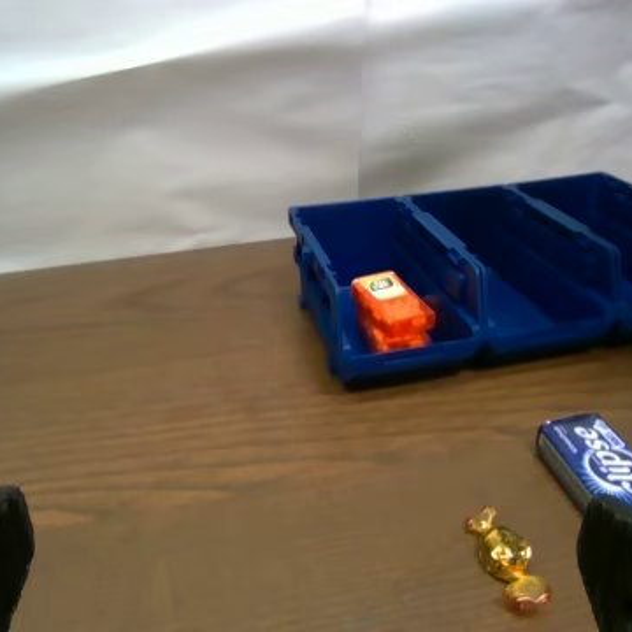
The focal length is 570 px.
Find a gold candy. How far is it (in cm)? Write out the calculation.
Pixel: (502, 545)
Opposite edges: (488, 572), (528, 548)
Size in pixels = sqrt((528 - 488)^2 + (572 - 548)^2) = 47 px
Actual size ≈ 2.3 cm
Depth = focal length * actual size / size in pixels = 570 * 2.3 / 47 = 27.9 cm
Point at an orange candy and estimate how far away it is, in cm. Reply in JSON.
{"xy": [397, 315], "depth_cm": 39.7}
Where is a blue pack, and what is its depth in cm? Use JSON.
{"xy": [596, 466], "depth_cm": 29.6}
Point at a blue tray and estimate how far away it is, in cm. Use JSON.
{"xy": [557, 264], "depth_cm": 44.0}
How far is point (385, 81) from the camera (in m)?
0.565
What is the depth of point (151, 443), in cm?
36.3
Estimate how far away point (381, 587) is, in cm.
26.8
